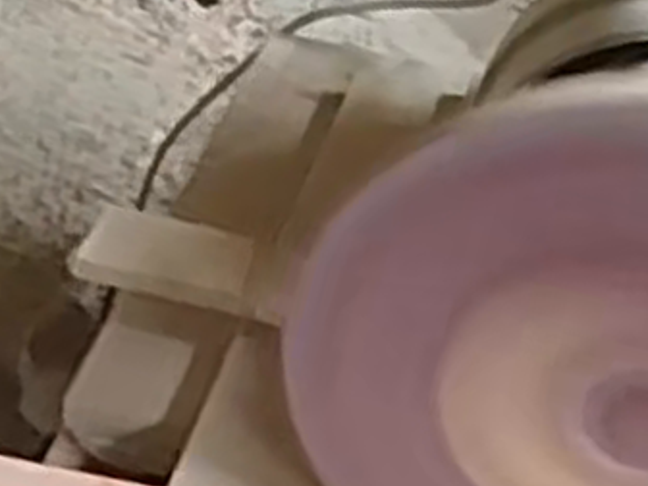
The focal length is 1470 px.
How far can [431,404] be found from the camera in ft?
1.747

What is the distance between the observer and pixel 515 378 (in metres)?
0.521

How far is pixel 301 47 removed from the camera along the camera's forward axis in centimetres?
92.0

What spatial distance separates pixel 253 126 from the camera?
86.5 cm

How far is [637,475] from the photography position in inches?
20.88

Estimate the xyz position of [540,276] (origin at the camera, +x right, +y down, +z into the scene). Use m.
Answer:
(0.074, 0.012, 0.496)

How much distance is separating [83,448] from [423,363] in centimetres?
23.4

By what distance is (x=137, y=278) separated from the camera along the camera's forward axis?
2.201ft

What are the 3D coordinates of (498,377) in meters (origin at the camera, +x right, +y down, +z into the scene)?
(0.062, 0.048, 0.521)

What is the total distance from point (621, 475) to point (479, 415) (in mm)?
57

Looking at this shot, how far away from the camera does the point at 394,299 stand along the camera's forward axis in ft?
1.671

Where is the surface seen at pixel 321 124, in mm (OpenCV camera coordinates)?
(-1, -69, 851)

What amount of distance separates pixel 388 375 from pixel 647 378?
92 mm

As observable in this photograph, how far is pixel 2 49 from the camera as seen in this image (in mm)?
1261

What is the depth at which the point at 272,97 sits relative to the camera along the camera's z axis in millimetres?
889
